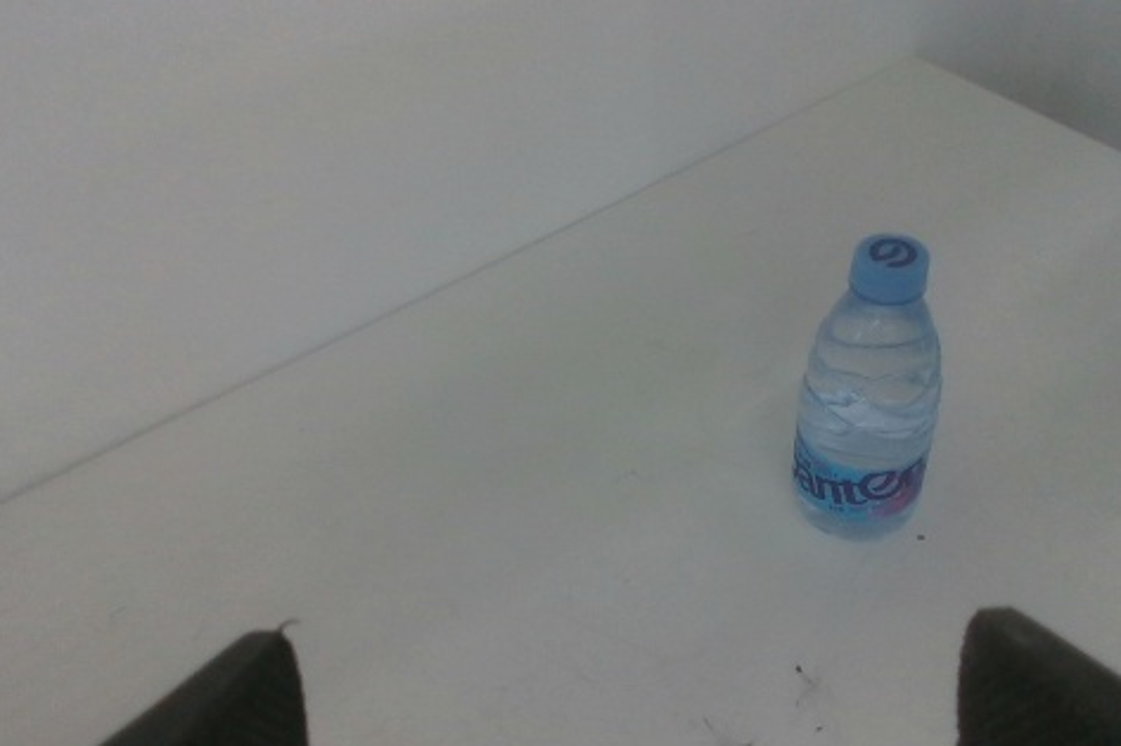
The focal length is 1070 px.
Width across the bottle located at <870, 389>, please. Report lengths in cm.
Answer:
roughly 6.0 cm
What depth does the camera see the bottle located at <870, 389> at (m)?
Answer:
roughly 0.461 m
